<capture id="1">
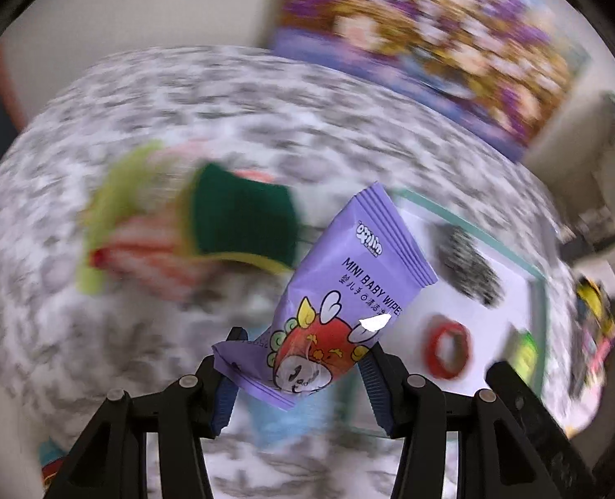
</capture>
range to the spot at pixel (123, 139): 24.8 cm
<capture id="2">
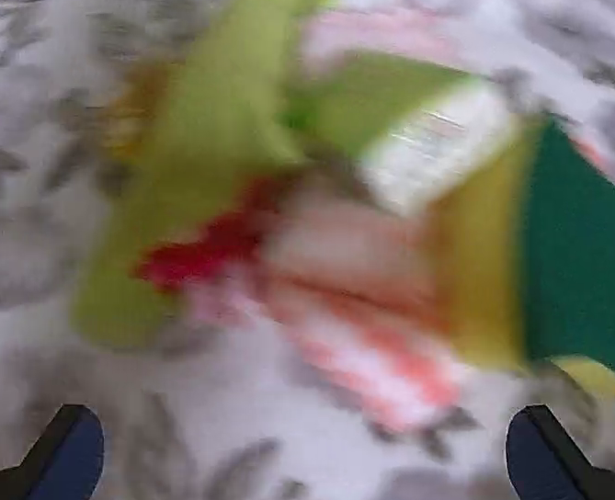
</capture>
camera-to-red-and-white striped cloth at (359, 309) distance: 15.2 cm
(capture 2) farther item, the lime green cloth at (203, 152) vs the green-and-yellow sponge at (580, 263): The lime green cloth
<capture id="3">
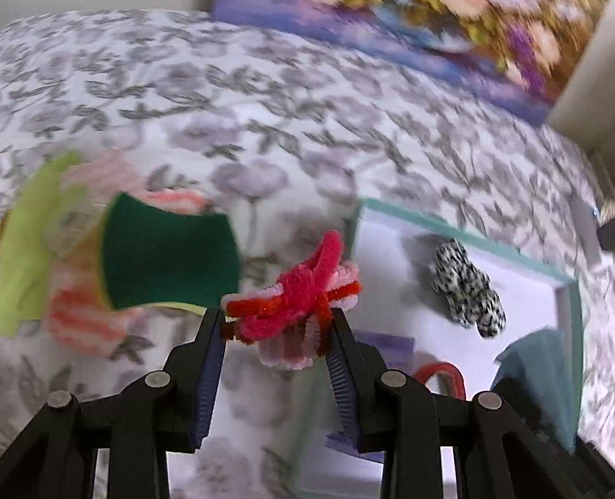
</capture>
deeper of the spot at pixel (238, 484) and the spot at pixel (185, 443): The spot at pixel (238, 484)
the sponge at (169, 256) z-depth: 18.9 cm
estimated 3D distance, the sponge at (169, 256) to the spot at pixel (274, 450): 15.1 cm
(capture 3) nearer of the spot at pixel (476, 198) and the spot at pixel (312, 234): The spot at pixel (312, 234)
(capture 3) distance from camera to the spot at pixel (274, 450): 20.0 cm
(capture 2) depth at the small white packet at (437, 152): 15.0 cm
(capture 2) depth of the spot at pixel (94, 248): 21.0 cm
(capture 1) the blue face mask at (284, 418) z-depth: 16.8 cm
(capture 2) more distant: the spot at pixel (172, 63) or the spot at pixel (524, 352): The spot at pixel (172, 63)
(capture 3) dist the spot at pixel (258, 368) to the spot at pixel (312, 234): 11.8 cm
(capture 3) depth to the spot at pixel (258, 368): 22.4 cm
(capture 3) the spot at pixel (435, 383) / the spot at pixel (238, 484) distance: 16.9 cm
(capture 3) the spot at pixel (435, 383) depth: 24.2 cm
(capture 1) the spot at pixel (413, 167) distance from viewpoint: 31.1 cm
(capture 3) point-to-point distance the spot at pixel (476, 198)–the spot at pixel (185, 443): 37.3 cm
